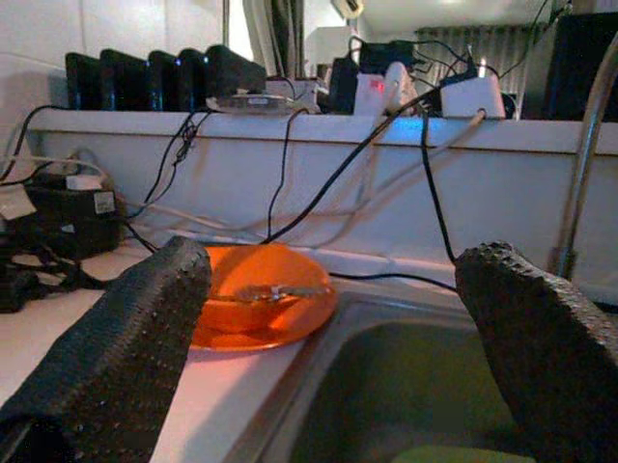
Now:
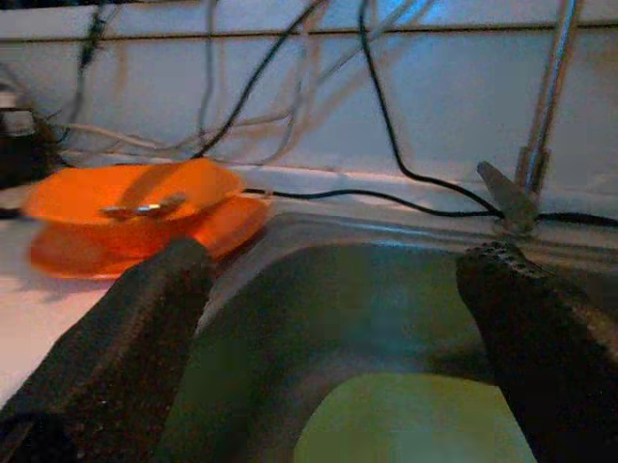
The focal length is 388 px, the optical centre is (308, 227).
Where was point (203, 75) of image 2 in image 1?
[274, 171]
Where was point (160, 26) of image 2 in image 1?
[242, 131]
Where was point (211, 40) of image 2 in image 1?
[286, 144]
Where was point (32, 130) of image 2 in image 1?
[113, 208]
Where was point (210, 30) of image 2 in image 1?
[286, 137]
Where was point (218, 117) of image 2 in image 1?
[284, 206]
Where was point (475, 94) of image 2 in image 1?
[511, 200]
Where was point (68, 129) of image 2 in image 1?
[142, 208]
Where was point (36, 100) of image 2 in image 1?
[116, 182]
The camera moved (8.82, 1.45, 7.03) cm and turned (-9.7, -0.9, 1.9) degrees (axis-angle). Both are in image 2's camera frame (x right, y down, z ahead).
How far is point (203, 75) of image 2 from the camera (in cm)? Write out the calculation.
In image 1: (274, 171)
Lens distortion: small
Without the rotation = (274, 171) rotated by (9.7, 0.9, -1.9) degrees = (276, 103)
Shift in x = 276 - 203 = 73 px
Pixels from centre = 276 - 308 = -32 px
Depth = (focal length * move right - pixels from centre * move ahead) / shift = (388 * 8.82 - (-32) * 7.03) / 73 = (3422.16 - (-224.96)) / 73 = 3647.12 / 73 = 50.0 cm
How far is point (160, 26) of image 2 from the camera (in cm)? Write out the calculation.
In image 1: (242, 131)
Lens distortion: small
Without the rotation = (242, 131) rotated by (9.7, 0.9, -1.9) degrees = (240, 60)
Shift in x = 240 - 160 = 80 px
Pixels from centre = 240 - 308 = -68 px
Depth = (focal length * move right - pixels from centre * move ahead) / shift = (388 * 8.82 - (-68) * 7.03) / 80 = (3422.16 - (-478.04)) / 80 = 3900.2 / 80 = 48.8 cm
